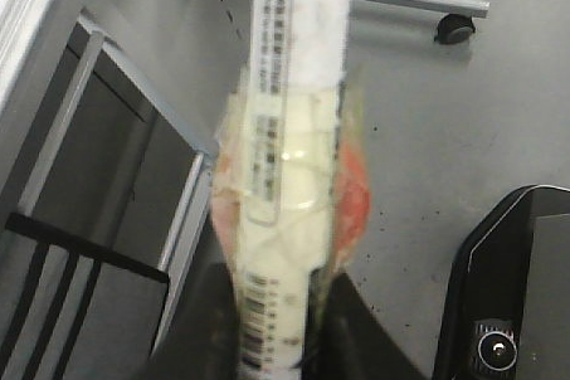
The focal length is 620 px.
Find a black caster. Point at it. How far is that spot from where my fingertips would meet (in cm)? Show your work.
Where the fingertips would meet: at (276, 313), depth ≈ 11.6 cm
Black caster: at (456, 29), depth ≈ 113.0 cm
Forward = object depth - fingertip depth = 113.0 - 11.6 = 101.4 cm
Right of the fingertips ≈ 32.2 cm
Down from the fingertips ≈ -22.8 cm
Straight-line distance = √(forward² + right² + down²) = √(101.4² + 32.2² + (-22.8)²) = 108.8 cm
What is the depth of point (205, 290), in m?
0.100
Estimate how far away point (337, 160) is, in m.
0.095
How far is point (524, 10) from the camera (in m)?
1.165
